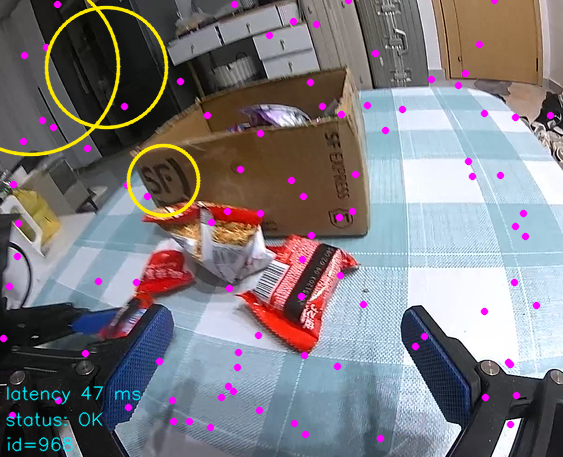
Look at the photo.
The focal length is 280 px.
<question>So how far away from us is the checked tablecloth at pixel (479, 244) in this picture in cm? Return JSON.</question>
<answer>{"answer_cm": 17.8}</answer>
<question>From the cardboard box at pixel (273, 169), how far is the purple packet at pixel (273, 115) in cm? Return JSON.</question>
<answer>{"answer_cm": 5.4}</answer>
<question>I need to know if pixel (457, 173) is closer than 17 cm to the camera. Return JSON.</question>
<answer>{"answer": false}</answer>
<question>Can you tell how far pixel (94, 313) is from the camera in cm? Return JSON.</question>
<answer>{"answer_cm": 18.9}</answer>
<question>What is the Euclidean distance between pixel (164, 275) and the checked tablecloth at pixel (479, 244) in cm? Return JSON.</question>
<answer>{"answer_cm": 25.8}</answer>
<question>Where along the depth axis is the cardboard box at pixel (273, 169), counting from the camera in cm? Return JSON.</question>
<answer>{"answer_cm": 19.4}</answer>
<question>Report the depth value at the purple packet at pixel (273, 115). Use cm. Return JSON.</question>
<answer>{"answer_cm": 21.4}</answer>
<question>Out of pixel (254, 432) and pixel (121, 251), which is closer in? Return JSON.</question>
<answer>{"answer": "pixel (254, 432)"}</answer>
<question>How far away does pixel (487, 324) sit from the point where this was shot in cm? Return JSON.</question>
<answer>{"answer_cm": 13.5}</answer>
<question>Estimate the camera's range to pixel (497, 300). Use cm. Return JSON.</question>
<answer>{"answer_cm": 14.2}</answer>
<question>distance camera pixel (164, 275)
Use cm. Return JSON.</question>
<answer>{"answer_cm": 22.5}</answer>
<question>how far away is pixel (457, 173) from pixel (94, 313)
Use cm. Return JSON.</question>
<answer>{"answer_cm": 36.0}</answer>
